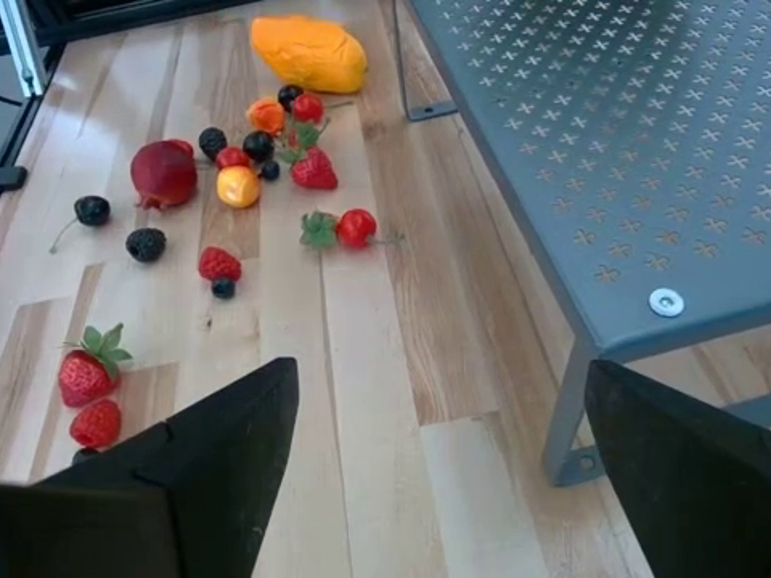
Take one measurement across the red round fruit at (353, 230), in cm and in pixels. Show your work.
Physical span ≈ 2.7 cm
Opposite edges: (342, 242), (370, 214)
Apparent span = sqrt((370 - 342)^2 + (242 - 214)^2) = 40 px
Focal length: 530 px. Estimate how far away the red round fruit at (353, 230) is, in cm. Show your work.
Depth = focal length * physical span / apparent span = 530 * 2.7 / 40 = 35.8 cm
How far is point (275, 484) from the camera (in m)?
0.095
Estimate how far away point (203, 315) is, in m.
0.341
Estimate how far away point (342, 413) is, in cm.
28.8
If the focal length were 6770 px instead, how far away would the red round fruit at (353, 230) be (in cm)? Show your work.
Depth = focal length * physical span / apparent span = 6770 * 2.7 / 40 = 457.0 cm
